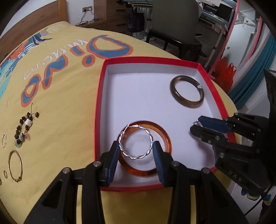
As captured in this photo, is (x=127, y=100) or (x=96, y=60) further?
(x=96, y=60)

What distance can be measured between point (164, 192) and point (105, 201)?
0.074 m

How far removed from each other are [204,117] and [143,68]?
0.473 feet

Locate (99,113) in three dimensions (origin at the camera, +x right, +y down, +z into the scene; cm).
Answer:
(-4.7, -0.4, 13.2)

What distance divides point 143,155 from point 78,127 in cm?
10.2

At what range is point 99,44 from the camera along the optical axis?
26.9cm

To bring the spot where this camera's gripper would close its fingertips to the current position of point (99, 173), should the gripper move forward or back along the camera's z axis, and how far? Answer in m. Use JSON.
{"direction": "back", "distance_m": 0.062}

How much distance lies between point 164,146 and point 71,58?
0.991 ft

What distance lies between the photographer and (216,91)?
0.150 meters

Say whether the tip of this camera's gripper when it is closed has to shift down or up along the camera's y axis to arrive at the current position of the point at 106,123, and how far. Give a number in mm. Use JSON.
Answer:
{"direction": "up", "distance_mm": 25}

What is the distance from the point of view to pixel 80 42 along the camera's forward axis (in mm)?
285

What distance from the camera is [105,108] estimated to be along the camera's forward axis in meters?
0.157

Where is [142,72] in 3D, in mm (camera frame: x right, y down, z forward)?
(12, -89, 203)

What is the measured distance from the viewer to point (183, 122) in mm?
158

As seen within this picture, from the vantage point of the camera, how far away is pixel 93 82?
182 mm

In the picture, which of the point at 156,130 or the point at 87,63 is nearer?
the point at 156,130

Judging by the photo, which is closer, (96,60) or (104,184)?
(104,184)

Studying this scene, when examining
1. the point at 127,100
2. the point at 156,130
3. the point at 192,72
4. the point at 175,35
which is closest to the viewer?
the point at 156,130

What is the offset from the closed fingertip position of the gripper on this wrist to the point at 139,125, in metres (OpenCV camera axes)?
(0.004, -0.022, 0.013)

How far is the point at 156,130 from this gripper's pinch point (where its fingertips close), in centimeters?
3.6

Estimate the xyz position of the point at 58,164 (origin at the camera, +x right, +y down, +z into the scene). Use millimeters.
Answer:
(-111, 69, 109)

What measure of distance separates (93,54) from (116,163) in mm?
263

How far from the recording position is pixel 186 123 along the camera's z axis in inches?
6.19

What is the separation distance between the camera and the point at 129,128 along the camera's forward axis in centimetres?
14.2

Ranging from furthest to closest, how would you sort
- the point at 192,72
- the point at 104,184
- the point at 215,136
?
the point at 192,72
the point at 215,136
the point at 104,184

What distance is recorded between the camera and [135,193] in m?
0.103

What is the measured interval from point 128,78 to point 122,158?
144 millimetres
